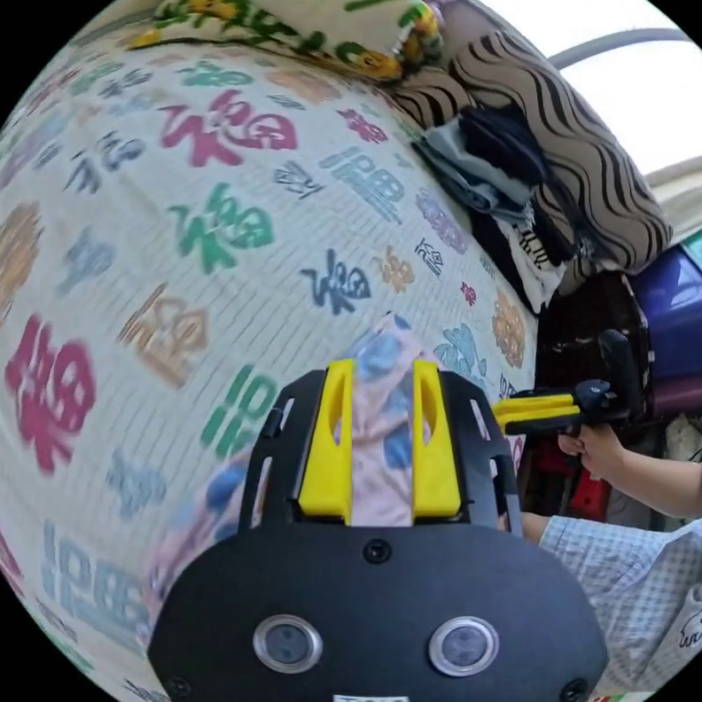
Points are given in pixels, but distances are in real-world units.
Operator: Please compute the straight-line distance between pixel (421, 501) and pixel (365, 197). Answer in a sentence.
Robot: The straight-line distance between pixel (421, 501) and pixel (365, 197) is 363 mm.
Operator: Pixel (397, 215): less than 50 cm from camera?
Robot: yes
